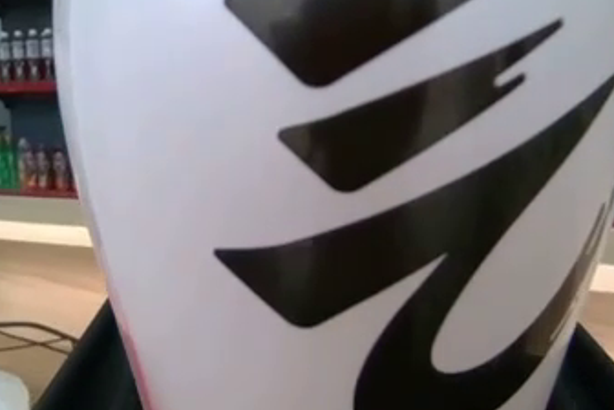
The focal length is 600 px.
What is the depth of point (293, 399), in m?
0.068
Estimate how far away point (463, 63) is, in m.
0.051
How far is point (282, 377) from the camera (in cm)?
6.6
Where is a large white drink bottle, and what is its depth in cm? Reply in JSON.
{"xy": [353, 116], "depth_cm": 5.2}
